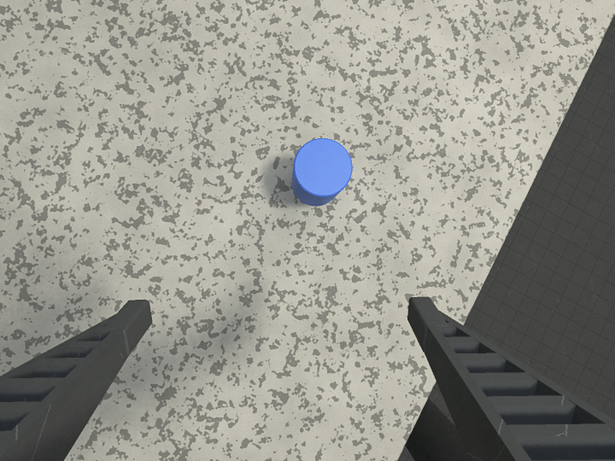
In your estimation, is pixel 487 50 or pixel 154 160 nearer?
pixel 154 160

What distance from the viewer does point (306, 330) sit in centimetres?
29.7

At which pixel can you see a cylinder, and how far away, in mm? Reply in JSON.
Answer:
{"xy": [320, 172], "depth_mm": 244}

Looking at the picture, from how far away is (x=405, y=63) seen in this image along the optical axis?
0.312 m

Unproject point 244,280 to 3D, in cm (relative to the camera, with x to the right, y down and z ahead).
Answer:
(-4.9, 3.9, 29.6)

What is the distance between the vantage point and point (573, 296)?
1077 millimetres

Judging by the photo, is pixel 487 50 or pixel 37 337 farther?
pixel 487 50

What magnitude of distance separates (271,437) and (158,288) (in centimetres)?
14.4

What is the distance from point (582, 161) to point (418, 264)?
3.572 feet

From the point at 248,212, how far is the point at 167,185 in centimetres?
6.6

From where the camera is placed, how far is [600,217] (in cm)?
109.2

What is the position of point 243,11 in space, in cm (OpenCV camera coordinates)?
(-5.2, -17.7, 30.5)

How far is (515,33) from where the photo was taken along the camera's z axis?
0.319m

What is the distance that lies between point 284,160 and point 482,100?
173 millimetres

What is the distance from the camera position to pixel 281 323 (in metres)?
0.296

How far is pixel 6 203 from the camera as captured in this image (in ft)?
0.942

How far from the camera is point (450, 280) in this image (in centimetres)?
30.6
